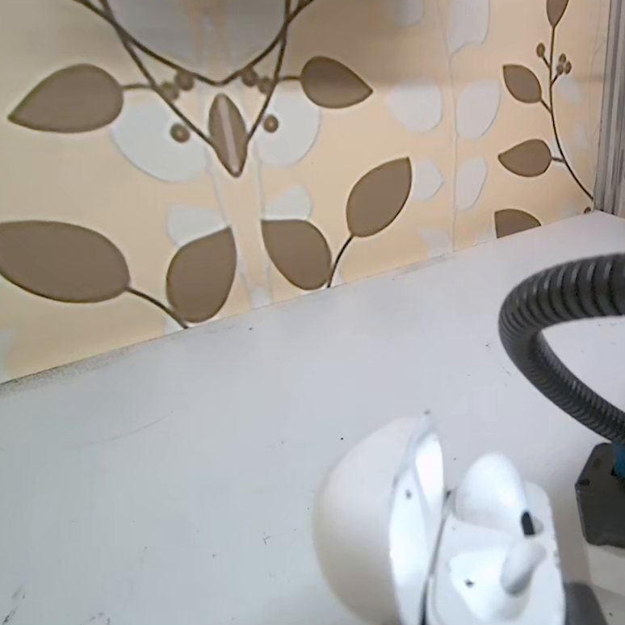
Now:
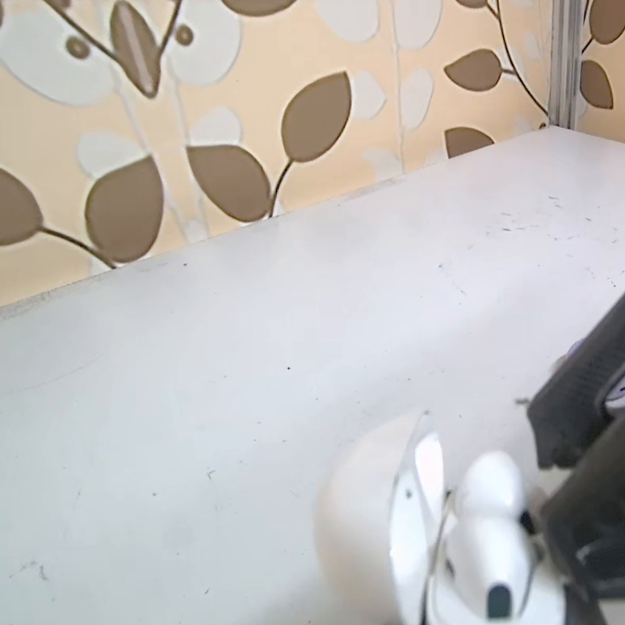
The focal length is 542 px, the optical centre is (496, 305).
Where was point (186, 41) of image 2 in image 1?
[271, 129]
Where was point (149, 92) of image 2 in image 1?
[235, 172]
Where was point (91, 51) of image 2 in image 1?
[190, 136]
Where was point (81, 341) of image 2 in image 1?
[154, 398]
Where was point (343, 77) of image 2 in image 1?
[406, 162]
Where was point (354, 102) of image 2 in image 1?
[414, 184]
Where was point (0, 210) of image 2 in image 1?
[95, 271]
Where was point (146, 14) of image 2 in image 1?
[240, 105]
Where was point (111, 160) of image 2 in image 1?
[195, 230]
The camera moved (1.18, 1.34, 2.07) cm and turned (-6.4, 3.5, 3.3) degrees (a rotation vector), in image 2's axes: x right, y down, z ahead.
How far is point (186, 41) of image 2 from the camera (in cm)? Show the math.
Same point in image 1: (271, 129)
Lens distortion: small, but non-square pixels can throw off triangulation
Depth by eye ≈ 52.6 cm
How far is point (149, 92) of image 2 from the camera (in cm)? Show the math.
Same point in image 1: (235, 172)
Lens distortion: small, but non-square pixels can throw off triangulation
Depth by eye ≈ 52.1 cm
